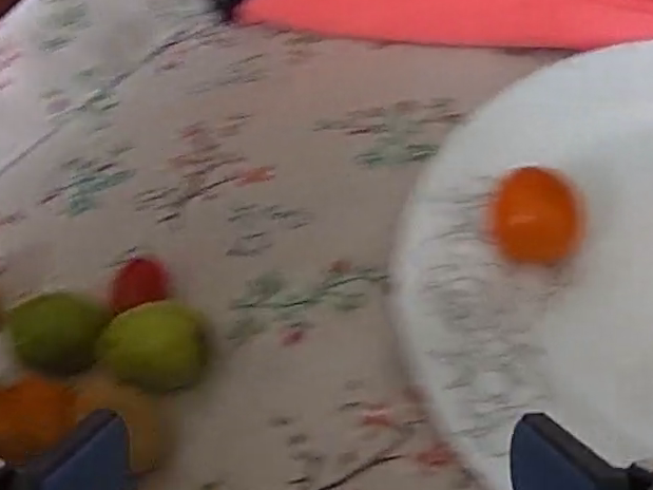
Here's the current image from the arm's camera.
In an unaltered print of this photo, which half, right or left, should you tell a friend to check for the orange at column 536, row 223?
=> right
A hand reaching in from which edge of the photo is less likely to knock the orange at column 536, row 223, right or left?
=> left
